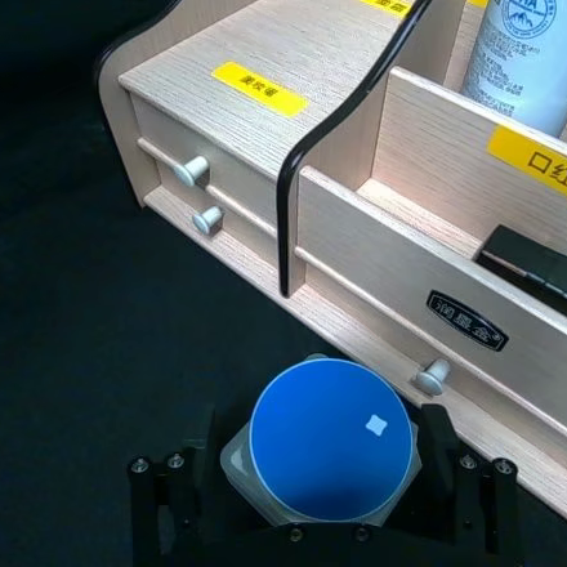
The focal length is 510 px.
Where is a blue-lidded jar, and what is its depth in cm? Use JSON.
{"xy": [333, 436], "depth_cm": 16.5}
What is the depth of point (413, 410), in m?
0.226
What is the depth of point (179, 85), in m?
0.231
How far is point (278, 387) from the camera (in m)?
0.175
